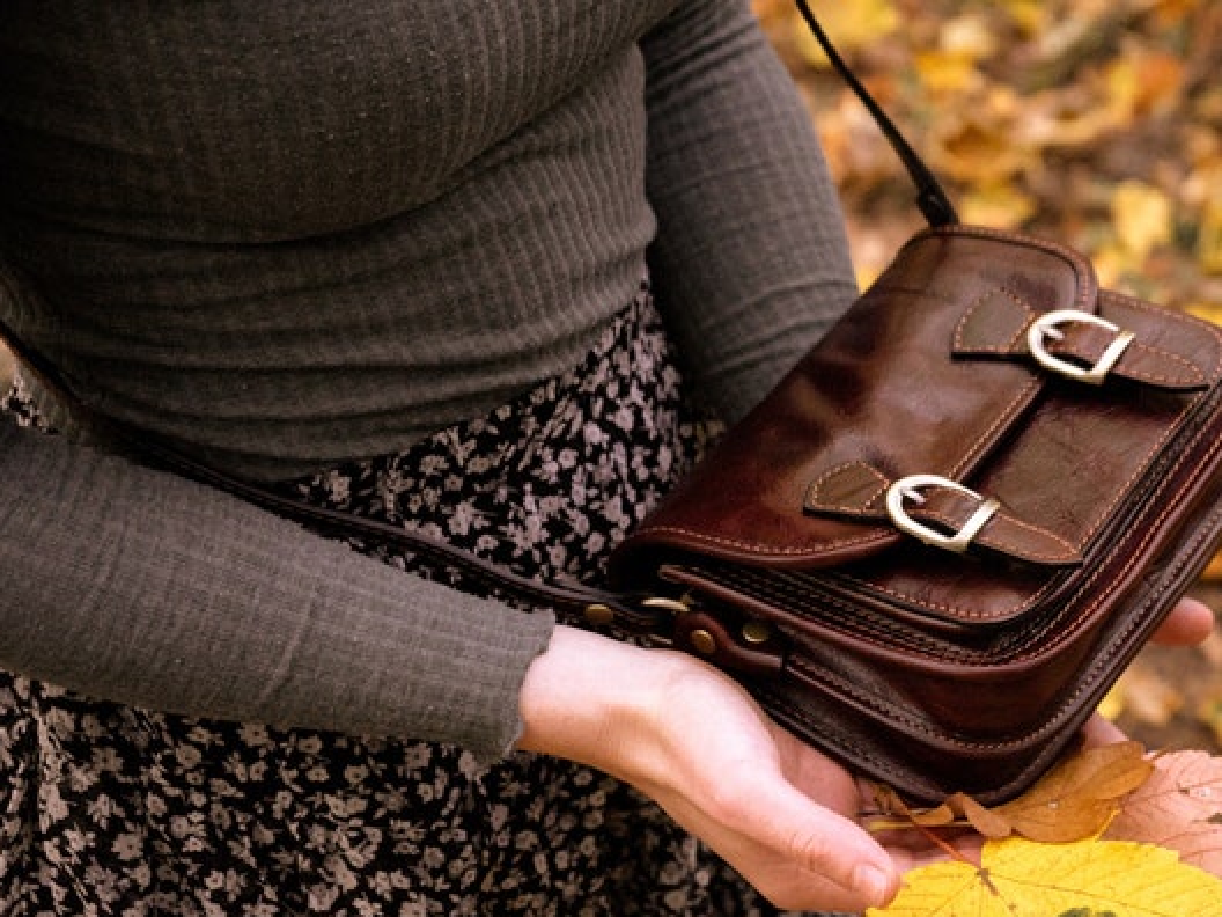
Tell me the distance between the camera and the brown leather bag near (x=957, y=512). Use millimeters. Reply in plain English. Maybe 700 mm.
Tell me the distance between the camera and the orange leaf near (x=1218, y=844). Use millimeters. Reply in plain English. Maybe 695 mm.
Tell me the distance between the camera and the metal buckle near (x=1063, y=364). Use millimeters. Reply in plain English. Maybe 747 mm.
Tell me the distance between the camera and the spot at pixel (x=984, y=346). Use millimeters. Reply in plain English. Maybe 761 mm.
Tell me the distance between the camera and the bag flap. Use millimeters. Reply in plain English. Maybe 744 mm.
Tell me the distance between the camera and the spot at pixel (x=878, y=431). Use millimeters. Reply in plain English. Maybe 740 mm.
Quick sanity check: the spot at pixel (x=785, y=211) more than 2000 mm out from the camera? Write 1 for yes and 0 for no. 0
